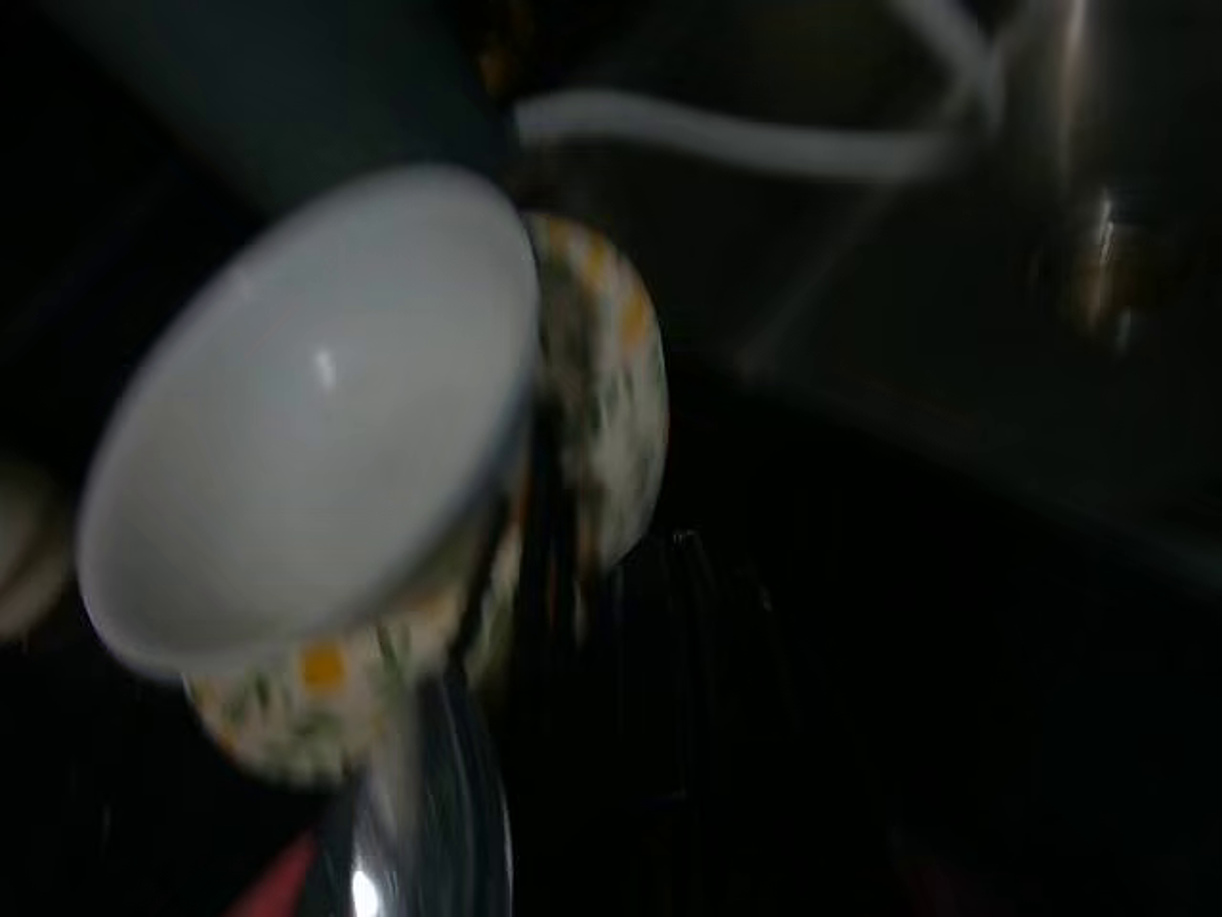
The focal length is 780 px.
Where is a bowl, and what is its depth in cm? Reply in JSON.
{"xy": [316, 411], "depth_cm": 26.3}
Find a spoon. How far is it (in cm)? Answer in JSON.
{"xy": [430, 820], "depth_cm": 13.5}
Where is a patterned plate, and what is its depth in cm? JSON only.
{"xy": [611, 411], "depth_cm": 23.0}
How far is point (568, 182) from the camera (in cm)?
39.1
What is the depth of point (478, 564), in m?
0.17
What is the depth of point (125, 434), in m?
0.24
